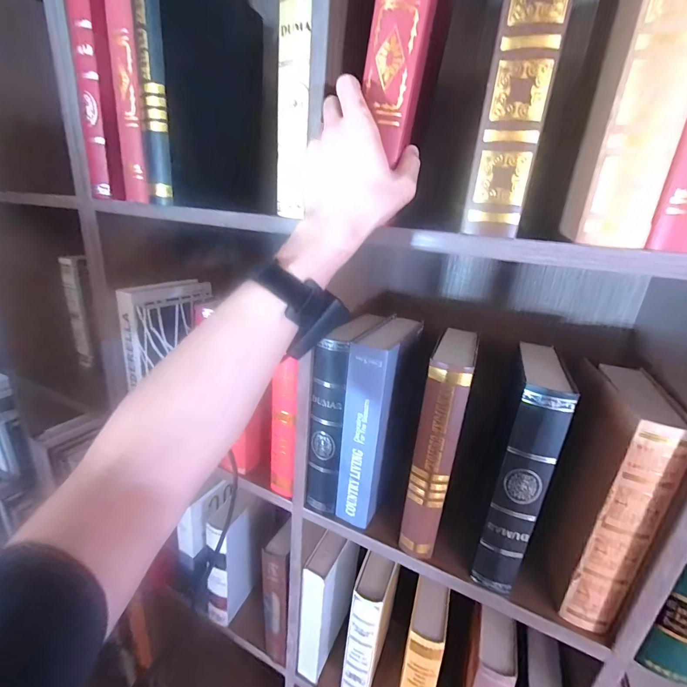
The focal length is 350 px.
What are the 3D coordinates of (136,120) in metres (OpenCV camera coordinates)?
(-0.257, -0.276, 0.431)

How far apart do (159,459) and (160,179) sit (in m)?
0.38

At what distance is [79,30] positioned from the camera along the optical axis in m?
0.45

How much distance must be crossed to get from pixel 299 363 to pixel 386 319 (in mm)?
160

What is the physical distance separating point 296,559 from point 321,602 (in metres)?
0.22

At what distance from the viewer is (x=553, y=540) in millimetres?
439

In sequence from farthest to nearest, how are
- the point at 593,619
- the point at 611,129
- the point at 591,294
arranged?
the point at 591,294, the point at 593,619, the point at 611,129

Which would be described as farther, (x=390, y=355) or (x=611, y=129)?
(x=390, y=355)

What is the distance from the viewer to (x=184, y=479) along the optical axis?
9.35 inches

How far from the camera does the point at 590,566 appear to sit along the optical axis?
0.36 metres

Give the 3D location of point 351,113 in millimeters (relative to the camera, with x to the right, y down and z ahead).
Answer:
(7, -194, 294)

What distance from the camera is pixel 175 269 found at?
68.7cm

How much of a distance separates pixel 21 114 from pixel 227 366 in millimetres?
901

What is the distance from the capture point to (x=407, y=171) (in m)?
0.32

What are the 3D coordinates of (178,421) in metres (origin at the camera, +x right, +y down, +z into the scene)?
(-0.108, 0.051, 0.228)

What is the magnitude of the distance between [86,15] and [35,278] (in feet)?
2.20

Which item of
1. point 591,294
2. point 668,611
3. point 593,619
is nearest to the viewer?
point 668,611

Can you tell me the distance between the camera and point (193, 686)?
0.91 meters

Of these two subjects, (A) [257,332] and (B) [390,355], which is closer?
(A) [257,332]

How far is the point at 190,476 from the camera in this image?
0.24 m

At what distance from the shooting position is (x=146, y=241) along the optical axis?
1.968 ft

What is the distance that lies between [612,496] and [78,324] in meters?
1.07
